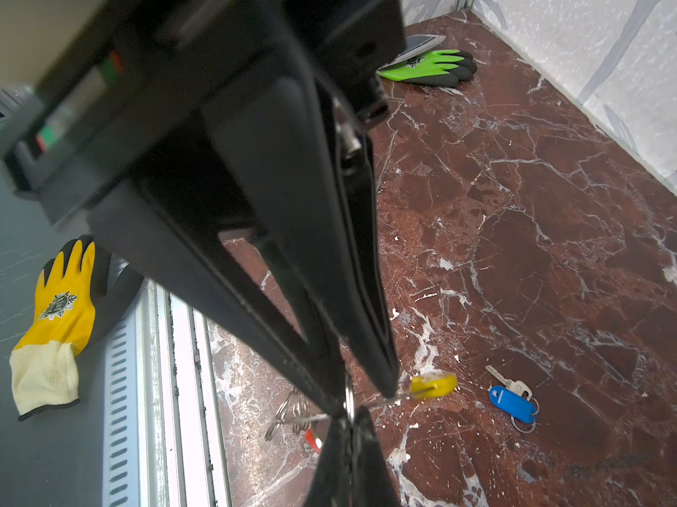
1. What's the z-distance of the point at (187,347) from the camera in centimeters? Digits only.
38.0
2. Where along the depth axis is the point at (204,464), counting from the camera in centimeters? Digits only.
32.1
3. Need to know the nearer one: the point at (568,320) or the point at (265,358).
point at (265,358)
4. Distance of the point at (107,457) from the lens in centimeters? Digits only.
33.0
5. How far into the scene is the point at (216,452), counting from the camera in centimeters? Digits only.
32.5
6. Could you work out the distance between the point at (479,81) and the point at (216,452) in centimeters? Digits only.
72.0
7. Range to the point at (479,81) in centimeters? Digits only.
56.5
